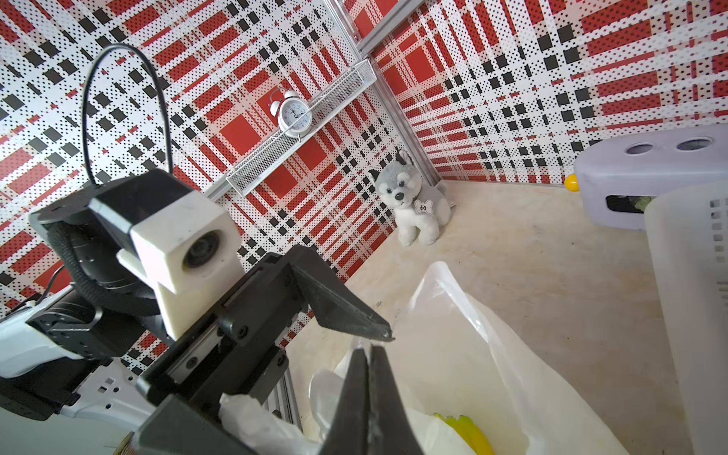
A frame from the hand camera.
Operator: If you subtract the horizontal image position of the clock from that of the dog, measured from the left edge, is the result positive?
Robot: yes
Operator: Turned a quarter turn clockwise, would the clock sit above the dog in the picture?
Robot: yes
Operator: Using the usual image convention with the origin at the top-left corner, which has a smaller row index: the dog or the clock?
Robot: the clock
